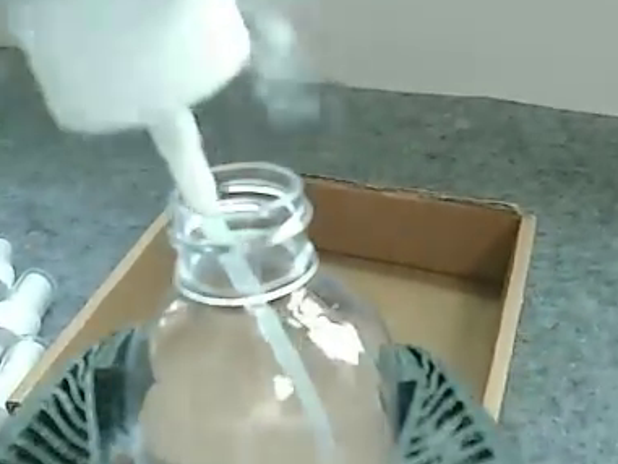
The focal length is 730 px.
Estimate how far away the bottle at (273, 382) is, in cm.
10.3
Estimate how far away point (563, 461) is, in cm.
25.3
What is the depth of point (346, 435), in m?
0.100
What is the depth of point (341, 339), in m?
0.098
